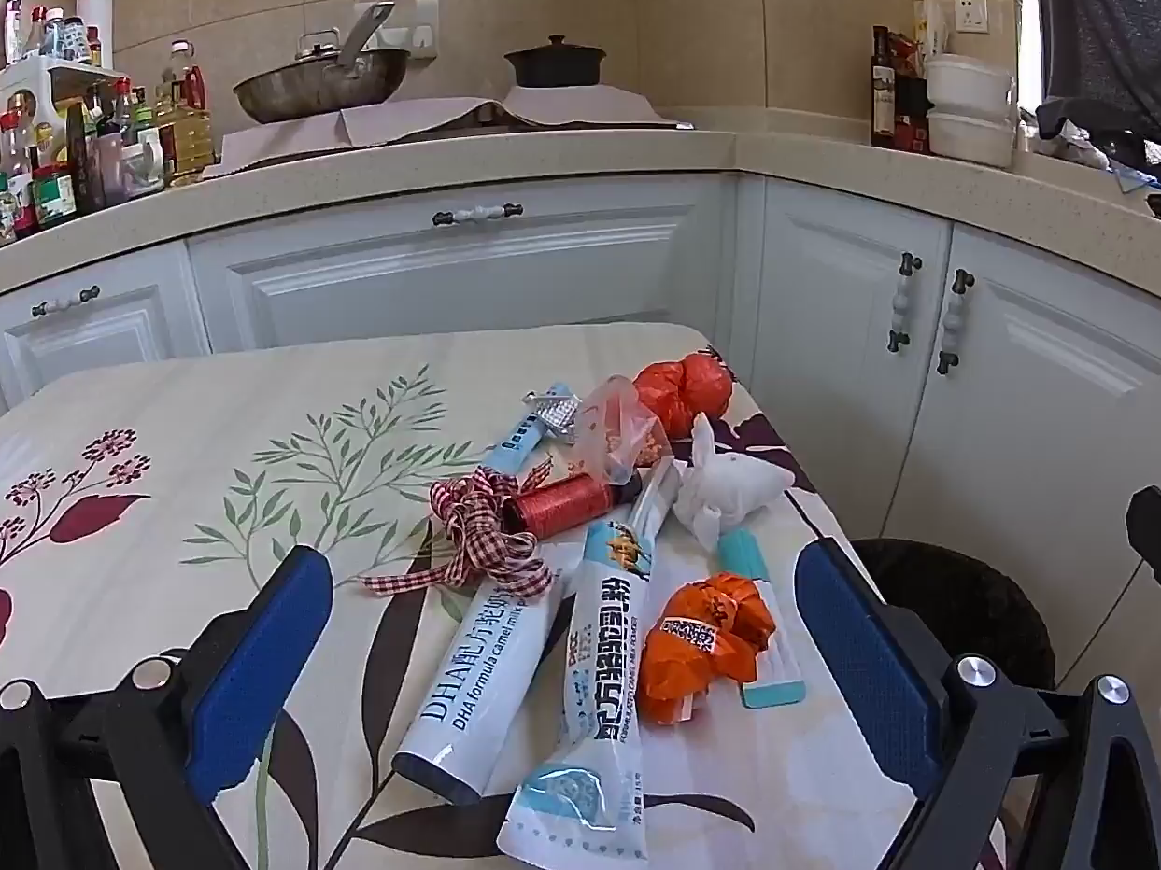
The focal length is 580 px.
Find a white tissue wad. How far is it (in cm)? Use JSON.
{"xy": [727, 484], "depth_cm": 25.5}
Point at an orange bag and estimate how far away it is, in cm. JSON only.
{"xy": [685, 386], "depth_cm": 33.9}
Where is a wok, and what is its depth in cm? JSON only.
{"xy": [320, 88], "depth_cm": 73.7}
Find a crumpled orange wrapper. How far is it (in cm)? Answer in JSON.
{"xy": [703, 638], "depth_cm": 17.2}
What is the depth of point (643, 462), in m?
0.29
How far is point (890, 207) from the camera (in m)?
0.56
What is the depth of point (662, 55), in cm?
111.1
